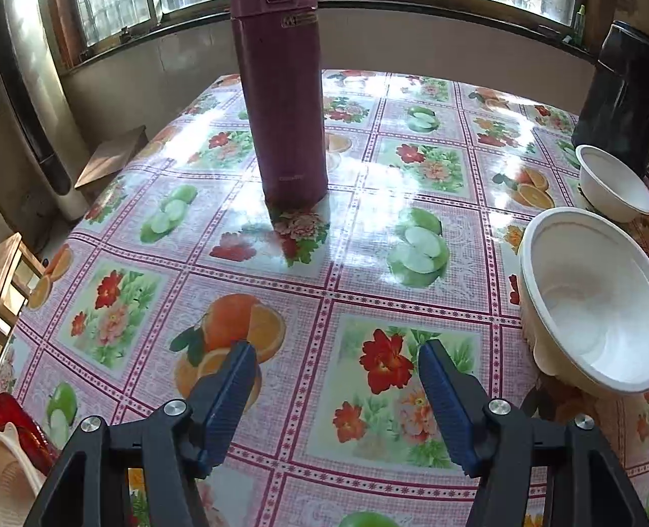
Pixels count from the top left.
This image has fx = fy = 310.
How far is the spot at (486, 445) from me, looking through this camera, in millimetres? 62 mm
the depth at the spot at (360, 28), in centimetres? 88.5 cm
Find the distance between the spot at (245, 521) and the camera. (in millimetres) 129 mm
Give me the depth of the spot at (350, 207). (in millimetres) 279 mm
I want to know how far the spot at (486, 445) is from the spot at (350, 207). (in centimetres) 23.9 cm
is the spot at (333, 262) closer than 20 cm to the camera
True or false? False
